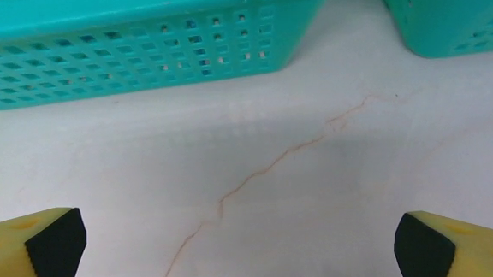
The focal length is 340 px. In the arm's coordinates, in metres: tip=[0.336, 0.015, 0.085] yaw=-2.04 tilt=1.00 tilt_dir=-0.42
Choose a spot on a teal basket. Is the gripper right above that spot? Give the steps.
Teal basket: pixel (133, 2)
Going straight down, the gripper lands at: (249, 258)
Error right in the image ≈ -0.030 m
Error up in the image ≈ 0.060 m
Image right, in the arm's axes = (cos(yaw), sin(yaw)) = (cos(-2.04), sin(-2.04)) = (-0.452, -0.892)
Image up, in the arm's axes = (-sin(yaw), cos(yaw)) = (0.892, -0.452)
Move = error right × image right + error up × image up = -0.030 × (-0.452, -0.892) + 0.060 × (0.892, -0.452) = (0.067, 0.000) m
Goal = tip + move = (0.336, 0.015) + (0.067, 0.000) = (0.403, 0.015) m
Distance to move = √(0.067² + 0.000²) = 0.067 m
Lined up (within 0.02 m)? 0.067 ≥ 0.02, so no
